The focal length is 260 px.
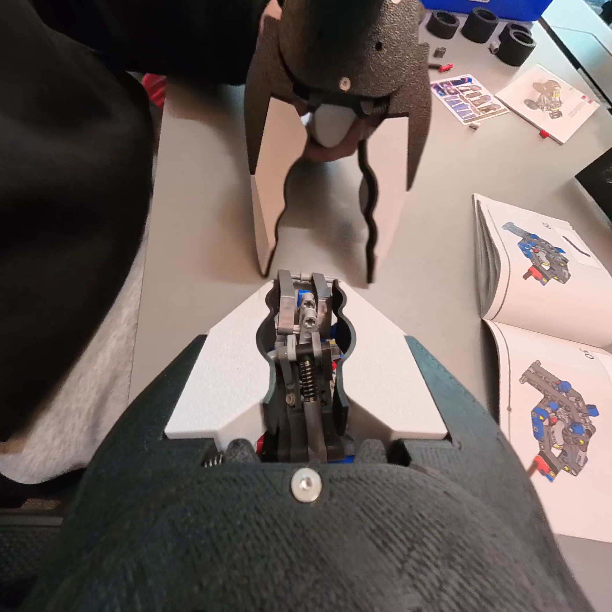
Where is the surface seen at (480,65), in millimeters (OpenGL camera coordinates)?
(244, 336, -359)

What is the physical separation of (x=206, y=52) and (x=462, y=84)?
316 millimetres

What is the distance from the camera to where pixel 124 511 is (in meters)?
0.049

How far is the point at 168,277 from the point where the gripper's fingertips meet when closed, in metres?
0.100

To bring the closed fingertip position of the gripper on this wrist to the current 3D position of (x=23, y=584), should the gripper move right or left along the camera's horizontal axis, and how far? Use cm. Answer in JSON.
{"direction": "left", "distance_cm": 15.1}

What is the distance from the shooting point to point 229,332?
9.4 cm

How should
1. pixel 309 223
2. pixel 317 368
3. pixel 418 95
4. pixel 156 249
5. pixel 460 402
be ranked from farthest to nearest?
1. pixel 309 223
2. pixel 156 249
3. pixel 418 95
4. pixel 317 368
5. pixel 460 402

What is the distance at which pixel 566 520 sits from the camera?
0.159 metres

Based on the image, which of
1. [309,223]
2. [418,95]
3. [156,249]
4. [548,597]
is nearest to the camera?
[548,597]

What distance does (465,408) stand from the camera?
0.223ft

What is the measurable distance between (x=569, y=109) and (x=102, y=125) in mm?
547

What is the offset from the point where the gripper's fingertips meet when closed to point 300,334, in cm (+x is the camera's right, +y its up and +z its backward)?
(-0.3, -2.9, 2.3)

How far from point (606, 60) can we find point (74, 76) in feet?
2.475

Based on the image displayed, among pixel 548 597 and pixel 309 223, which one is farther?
pixel 309 223

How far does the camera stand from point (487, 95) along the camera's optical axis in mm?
333

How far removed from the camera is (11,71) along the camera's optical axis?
6.02 inches

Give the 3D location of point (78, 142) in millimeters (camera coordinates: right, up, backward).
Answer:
(-162, 116, -183)

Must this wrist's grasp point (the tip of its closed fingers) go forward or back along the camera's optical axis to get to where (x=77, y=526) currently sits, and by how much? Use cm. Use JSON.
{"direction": "back", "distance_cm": 10.5}

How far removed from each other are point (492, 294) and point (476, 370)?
2.47 inches

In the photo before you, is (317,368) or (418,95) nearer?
(317,368)

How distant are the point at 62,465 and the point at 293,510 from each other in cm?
25.6

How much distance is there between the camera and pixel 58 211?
0.166 meters

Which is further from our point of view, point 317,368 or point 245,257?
point 245,257

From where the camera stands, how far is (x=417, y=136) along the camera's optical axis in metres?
0.153

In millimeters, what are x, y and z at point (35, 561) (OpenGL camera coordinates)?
(-150, -142, -142)

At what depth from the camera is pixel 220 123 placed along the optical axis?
242 mm

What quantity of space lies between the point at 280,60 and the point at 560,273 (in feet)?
0.828
